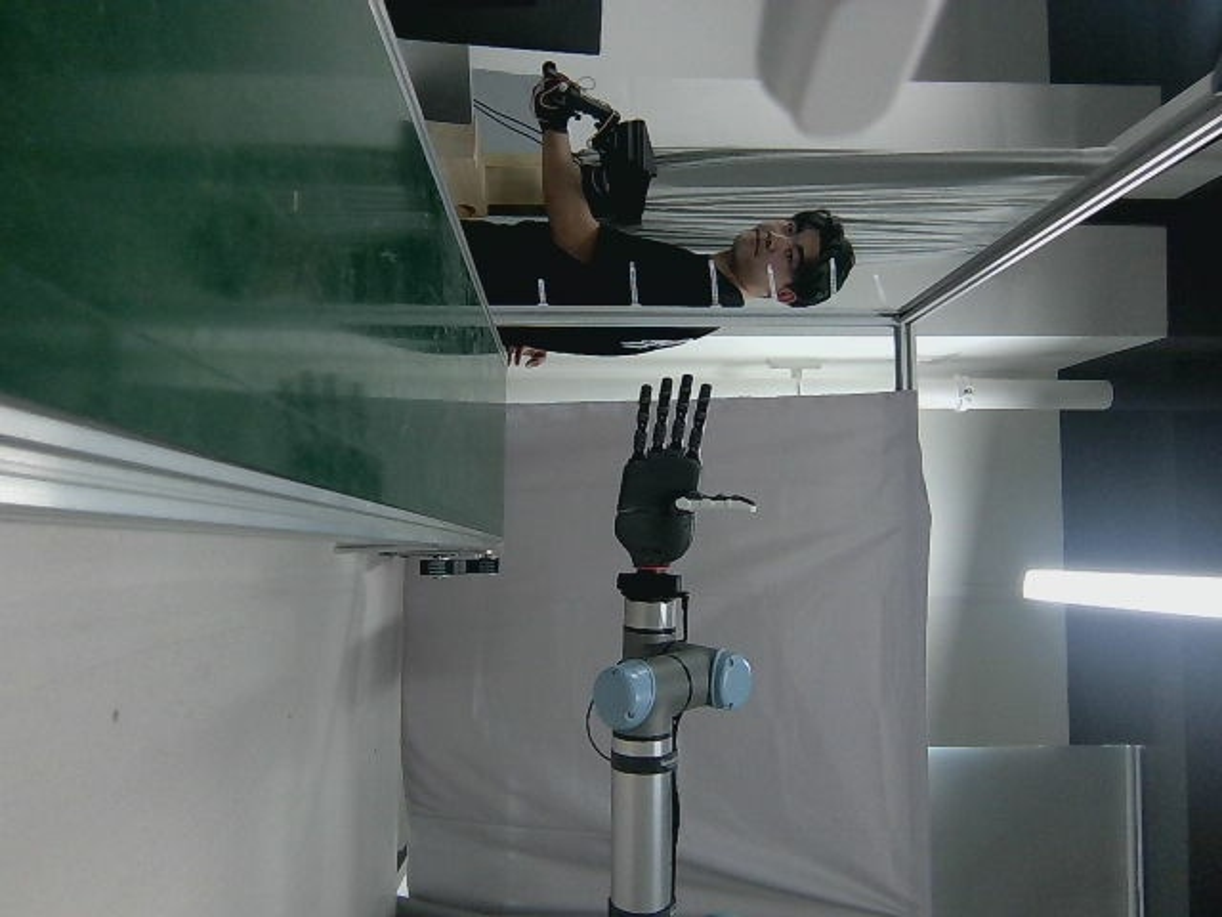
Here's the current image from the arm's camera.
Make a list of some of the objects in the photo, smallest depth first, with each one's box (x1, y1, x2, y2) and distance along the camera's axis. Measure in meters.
black glove: [615, 374, 712, 569], 1.224 m
gray fabric curtain: [403, 394, 930, 917], 1.550 m

